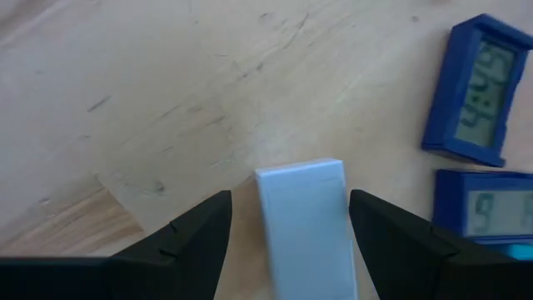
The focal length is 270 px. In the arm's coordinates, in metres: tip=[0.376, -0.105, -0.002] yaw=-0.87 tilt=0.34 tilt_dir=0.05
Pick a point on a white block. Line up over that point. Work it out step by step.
White block: at (304, 225)
Going straight down, the gripper lands at: (293, 199)
Error right in the image ~ 0.004 m
Error up in the image ~ -0.010 m
Image right, in the arm's axes = (cos(yaw), sin(yaw)) = (cos(-0.87), sin(-0.87)) = (0.645, -0.764)
Image up, in the arm's axes = (-sin(yaw), cos(yaw)) = (0.764, 0.645)
Move = error right * image right + error up * image up = 0.004 * (0.645, -0.764) + (-0.010) * (0.764, 0.645) = (-0.005, -0.010) m
Target = tip + move = (0.376, -0.105) + (-0.005, -0.010) = (0.371, -0.115) m
Distance to move = sqrt((-0.005)**2 + (-0.010)**2) = 0.011 m
Lined up before the move (within 0.02 m)? 0.011 < 0.02, so yes
